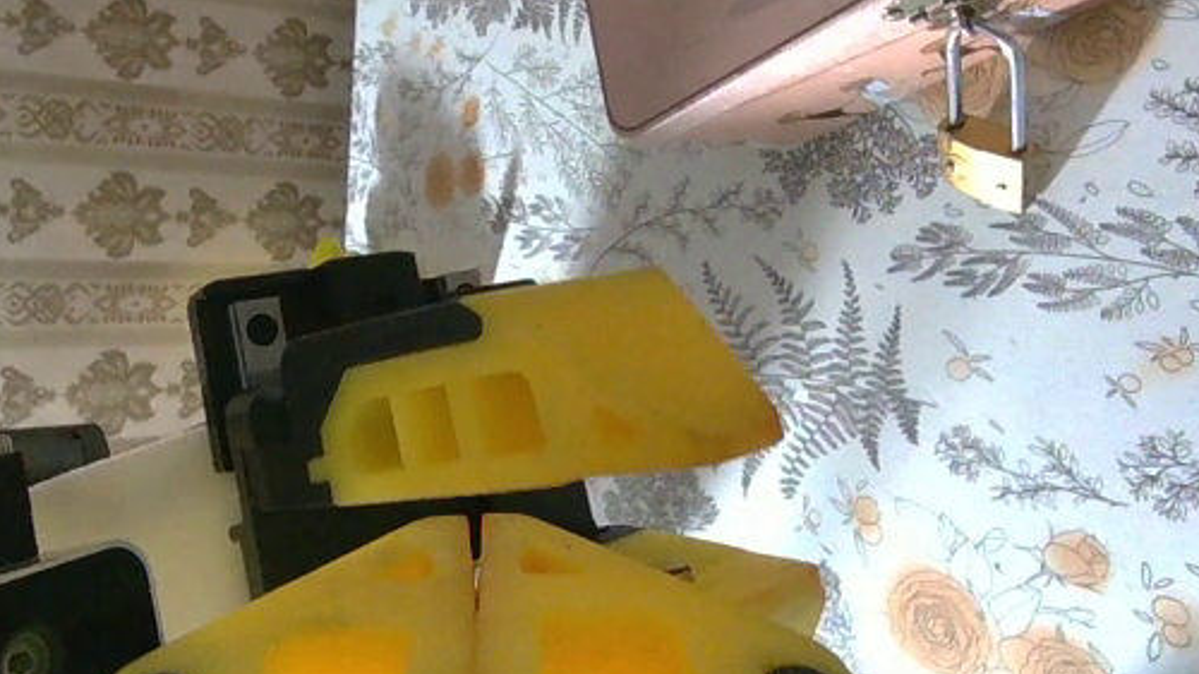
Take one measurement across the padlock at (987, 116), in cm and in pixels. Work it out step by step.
Physical size ~ 2.6 cm
Opposite edges: (945, 118), (1027, 116)
Size in the image = sqrt((1027 - 945)**2 + (118 - 116)**2) = 82 px
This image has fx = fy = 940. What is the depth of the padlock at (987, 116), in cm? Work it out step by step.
Distance = focal length * physical size / size in the image = 940 * 2.6 / 82 = 29.8 cm
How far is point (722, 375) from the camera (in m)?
0.111
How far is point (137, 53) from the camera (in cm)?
74.3
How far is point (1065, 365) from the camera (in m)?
0.291
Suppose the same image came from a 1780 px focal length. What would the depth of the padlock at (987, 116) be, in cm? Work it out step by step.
Distance = focal length * physical size / size in the image = 1780 * 2.6 / 82 = 56.4 cm
